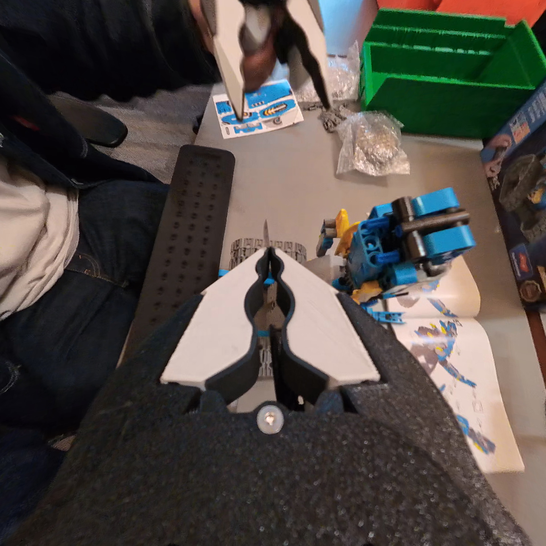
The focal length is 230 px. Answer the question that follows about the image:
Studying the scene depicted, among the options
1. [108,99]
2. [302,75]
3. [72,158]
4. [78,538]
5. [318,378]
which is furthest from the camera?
[108,99]

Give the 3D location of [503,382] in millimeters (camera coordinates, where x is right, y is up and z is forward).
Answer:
(314, -149, 313)

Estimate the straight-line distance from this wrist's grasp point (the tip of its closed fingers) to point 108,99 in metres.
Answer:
2.002

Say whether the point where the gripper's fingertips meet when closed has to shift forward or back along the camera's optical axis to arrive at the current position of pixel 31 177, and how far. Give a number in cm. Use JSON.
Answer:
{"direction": "forward", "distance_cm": 24.8}

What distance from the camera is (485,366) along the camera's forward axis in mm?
311

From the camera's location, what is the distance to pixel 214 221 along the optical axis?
370 mm

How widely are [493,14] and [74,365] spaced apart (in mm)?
1019

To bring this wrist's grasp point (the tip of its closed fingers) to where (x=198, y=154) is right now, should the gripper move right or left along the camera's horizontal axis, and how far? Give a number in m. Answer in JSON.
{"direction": "left", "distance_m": 0.133}

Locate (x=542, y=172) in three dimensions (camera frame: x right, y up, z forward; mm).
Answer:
(393, 147, 334)

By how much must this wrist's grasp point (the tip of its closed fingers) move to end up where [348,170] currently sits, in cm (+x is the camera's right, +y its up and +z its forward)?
(14.4, 18.0, 28.4)

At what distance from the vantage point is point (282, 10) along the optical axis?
0.224 metres

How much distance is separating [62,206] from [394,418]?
1.909ft

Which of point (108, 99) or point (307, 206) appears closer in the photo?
point (307, 206)

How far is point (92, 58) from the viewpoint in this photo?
311 mm

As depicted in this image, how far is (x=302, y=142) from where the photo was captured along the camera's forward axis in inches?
18.21

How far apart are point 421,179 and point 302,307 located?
18.87 inches

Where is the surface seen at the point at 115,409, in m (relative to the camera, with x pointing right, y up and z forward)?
(-0.039, -0.034, 0.057)

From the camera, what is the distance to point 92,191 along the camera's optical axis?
45.4 cm

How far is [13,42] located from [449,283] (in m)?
0.668

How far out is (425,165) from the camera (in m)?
0.447

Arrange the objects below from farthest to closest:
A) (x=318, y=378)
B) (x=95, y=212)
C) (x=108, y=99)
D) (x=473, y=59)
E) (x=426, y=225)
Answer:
(x=108, y=99) → (x=473, y=59) → (x=95, y=212) → (x=426, y=225) → (x=318, y=378)

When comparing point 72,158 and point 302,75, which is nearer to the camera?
point 302,75

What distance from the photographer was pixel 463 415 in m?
0.295

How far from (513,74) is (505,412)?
0.613m

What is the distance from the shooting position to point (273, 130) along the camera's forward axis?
472 mm

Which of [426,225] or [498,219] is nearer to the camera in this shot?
[426,225]

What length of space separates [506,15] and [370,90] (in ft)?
1.045
